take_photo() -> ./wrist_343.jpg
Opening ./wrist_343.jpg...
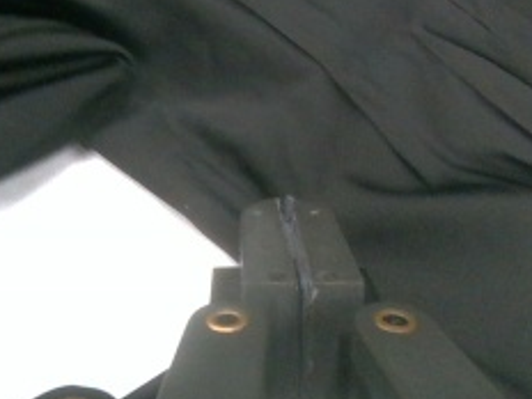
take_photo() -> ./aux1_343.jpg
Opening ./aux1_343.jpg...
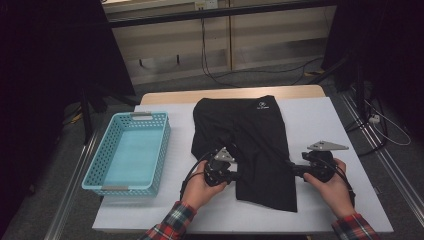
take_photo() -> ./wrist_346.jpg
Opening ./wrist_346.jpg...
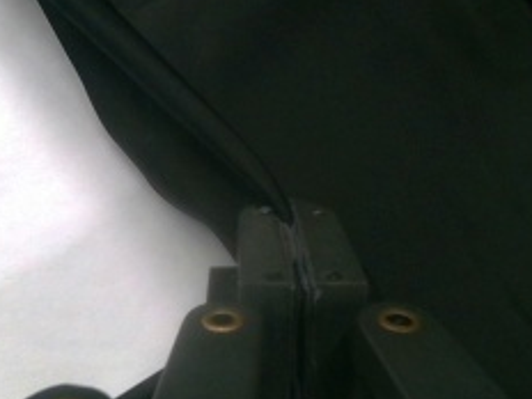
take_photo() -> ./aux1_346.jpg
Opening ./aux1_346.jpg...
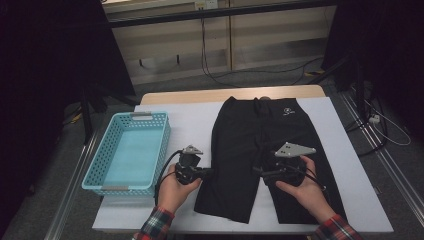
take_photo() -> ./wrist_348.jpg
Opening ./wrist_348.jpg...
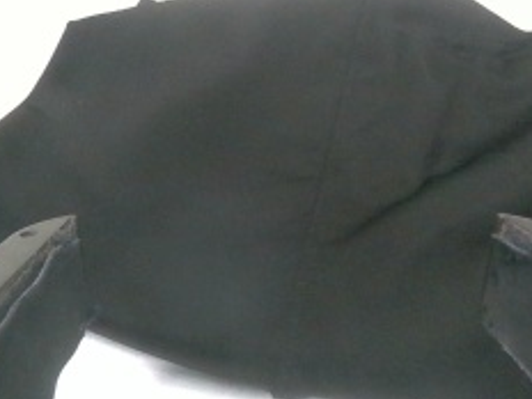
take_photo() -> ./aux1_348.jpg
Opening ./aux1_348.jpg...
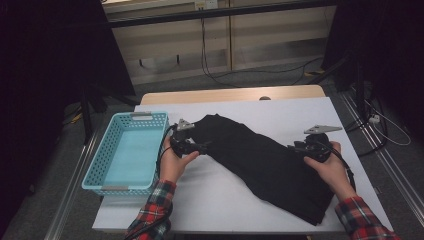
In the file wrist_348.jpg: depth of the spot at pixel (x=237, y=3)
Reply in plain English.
The spot at pixel (x=237, y=3) sits 0.238 meters from the camera.

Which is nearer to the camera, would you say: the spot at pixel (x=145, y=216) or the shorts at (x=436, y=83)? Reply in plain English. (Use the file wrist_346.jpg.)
Out of the spot at pixel (x=145, y=216) and the shorts at (x=436, y=83), closest to the camera is the spot at pixel (x=145, y=216).

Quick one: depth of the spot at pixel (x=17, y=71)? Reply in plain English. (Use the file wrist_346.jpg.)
The camera is separated from the spot at pixel (x=17, y=71) by 0.138 meters.

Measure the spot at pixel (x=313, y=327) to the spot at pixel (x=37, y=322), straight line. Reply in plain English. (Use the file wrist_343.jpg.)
The real-world distance between the spot at pixel (x=313, y=327) and the spot at pixel (x=37, y=322) is approximately 0.062 meters.

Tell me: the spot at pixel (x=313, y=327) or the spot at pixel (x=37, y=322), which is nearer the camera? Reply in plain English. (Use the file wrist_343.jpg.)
In the depth comparison of the spot at pixel (x=313, y=327) and the spot at pixel (x=37, y=322), the closer one is the spot at pixel (x=313, y=327).

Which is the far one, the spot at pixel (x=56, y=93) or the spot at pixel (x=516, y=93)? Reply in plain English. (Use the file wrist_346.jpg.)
Measured from the camera, the farther of the spot at pixel (x=56, y=93) and the spot at pixel (x=516, y=93) is the spot at pixel (x=516, y=93).

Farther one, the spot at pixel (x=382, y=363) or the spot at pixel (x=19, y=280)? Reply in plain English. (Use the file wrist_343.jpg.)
Of the pair the spot at pixel (x=382, y=363) and the spot at pixel (x=19, y=280), the one farther out is the spot at pixel (x=19, y=280).

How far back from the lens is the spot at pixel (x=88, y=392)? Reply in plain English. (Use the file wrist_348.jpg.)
The distance from the camera to the spot at pixel (x=88, y=392) comes out to 0.144 meters.

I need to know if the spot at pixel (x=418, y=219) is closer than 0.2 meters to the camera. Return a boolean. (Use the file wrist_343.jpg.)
True

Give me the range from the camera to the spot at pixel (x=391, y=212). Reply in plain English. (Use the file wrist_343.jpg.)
The photo places the spot at pixel (x=391, y=212) at a depth of 0.136 meters.

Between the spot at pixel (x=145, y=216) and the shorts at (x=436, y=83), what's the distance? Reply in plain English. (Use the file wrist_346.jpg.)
Taking depth into account, the spot at pixel (x=145, y=216) and the shorts at (x=436, y=83) are 0.117 meters apart.

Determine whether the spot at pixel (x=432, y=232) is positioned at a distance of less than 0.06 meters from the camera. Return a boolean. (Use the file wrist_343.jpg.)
False

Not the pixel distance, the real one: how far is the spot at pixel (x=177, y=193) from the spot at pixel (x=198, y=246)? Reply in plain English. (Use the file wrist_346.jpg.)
From the spot at pixel (x=177, y=193) to the spot at pixel (x=198, y=246) it is 0.015 meters.

